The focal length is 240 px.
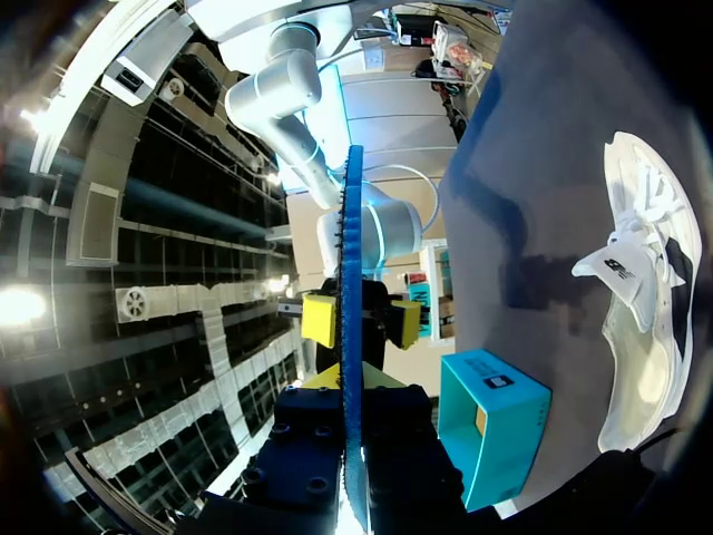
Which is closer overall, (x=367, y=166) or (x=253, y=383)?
(x=367, y=166)

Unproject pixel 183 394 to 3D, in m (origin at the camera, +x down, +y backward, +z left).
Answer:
(2.310, -3.172, 3.277)

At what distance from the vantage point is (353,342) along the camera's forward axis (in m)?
0.07

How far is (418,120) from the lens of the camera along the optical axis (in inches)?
82.59

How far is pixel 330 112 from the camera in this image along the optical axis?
1584mm

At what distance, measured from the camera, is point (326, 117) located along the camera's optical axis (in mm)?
1610

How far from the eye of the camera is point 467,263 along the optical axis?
73.2 centimetres

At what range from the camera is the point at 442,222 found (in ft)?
6.84

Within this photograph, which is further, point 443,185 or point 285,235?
point 285,235

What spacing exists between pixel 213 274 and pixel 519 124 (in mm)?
5602

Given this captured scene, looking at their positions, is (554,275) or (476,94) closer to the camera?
(554,275)

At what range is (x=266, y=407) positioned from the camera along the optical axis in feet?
18.00

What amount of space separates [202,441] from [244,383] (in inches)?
74.96

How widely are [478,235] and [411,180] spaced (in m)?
1.66

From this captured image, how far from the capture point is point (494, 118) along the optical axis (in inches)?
14.58

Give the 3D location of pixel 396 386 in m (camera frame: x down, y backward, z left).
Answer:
(0.047, -0.089, -0.017)

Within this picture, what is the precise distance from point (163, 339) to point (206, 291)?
4.790 ft

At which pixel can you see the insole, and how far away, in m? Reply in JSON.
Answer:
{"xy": [351, 256], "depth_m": 0.079}
